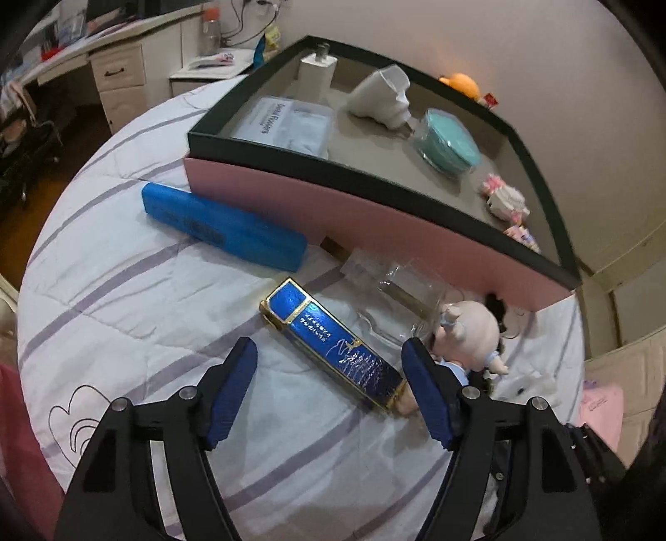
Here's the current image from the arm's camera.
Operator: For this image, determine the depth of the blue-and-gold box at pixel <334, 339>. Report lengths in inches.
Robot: about 4.5 inches
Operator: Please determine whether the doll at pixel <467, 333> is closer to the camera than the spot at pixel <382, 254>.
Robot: yes
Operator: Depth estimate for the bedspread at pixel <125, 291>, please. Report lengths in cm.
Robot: about 10.6 centimetres
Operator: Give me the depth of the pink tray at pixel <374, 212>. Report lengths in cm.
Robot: about 11.5 centimetres
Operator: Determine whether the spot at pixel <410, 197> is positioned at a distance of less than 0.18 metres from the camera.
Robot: yes
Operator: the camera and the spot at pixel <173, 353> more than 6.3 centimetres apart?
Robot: yes
